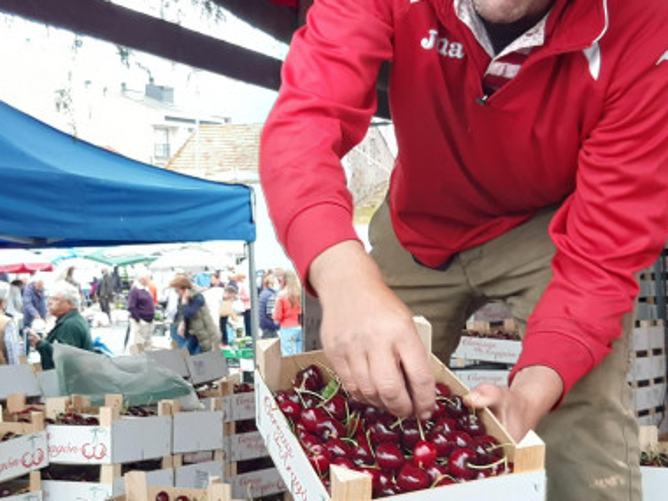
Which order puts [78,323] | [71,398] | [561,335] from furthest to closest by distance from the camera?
[78,323]
[71,398]
[561,335]

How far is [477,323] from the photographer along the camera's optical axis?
6.29 metres

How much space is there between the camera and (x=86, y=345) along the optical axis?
39.3ft

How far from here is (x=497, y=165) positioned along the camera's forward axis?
2421 mm

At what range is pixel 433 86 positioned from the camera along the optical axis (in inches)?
91.9

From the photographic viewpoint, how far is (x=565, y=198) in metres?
2.53

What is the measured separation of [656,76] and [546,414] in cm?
69

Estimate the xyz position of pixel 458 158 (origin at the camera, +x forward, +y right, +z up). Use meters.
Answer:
(2.46, 0.26, 0.20)

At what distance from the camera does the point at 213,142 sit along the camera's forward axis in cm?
4413

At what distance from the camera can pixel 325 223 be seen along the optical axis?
1932mm

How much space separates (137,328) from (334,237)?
17248 millimetres

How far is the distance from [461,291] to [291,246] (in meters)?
0.78

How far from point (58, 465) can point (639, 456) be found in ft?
7.32

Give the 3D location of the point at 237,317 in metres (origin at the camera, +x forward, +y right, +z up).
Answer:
(28.66, -2.48, -1.73)

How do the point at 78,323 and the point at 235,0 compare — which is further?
the point at 78,323

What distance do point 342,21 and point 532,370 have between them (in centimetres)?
76

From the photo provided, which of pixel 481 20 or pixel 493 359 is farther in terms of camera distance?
pixel 493 359

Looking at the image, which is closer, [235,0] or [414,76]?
[414,76]

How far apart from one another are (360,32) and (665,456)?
141cm

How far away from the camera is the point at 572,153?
236 cm

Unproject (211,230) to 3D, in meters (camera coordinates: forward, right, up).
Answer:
(8.96, -0.98, 0.16)

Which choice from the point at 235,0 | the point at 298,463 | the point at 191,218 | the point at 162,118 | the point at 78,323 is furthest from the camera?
the point at 162,118

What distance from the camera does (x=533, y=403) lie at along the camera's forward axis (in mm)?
2034
